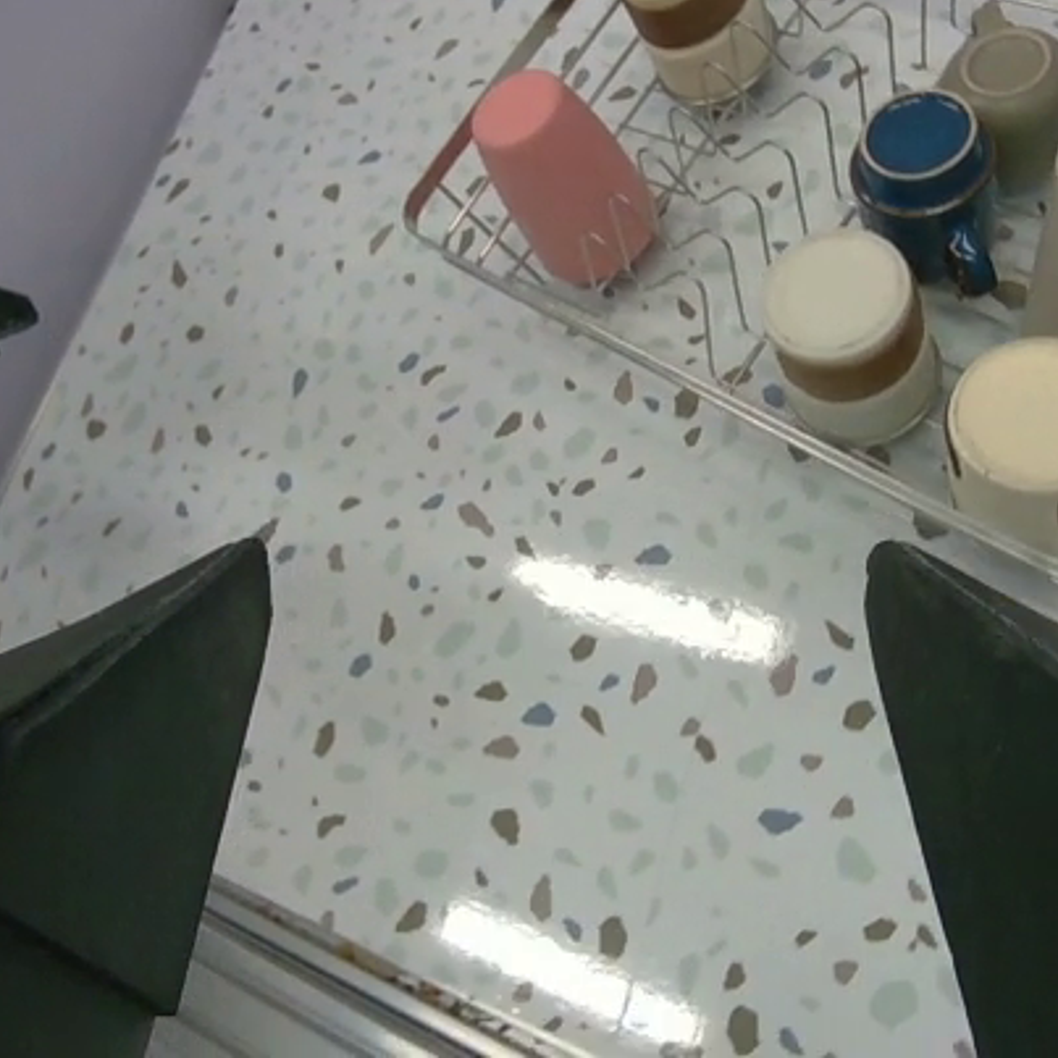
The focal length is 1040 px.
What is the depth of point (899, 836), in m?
0.449
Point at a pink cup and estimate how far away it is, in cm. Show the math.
Pixel: (581, 203)
Edge pixels: (503, 78), (622, 271)
Size in pixels = √((622 − 503)² + (271 − 78)²) = 227 px
Physical size ≈ 12.2 cm
Distance from the camera = focal length × physical size ÷ size in pixels = 1040 × 12.2 ÷ 227 = 55.9 cm
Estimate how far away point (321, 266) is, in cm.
74.5
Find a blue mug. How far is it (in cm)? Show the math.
Pixel: (925, 158)
Edge pixels: (921, 93), (925, 281)
Size in pixels = √((925 − 921)² + (281 − 93)²) = 188 px
Physical size ≈ 8.8 cm
Distance from the camera = focal length × physical size ÷ size in pixels = 1040 × 8.8 ÷ 188 = 48.7 cm
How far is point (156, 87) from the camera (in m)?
0.927
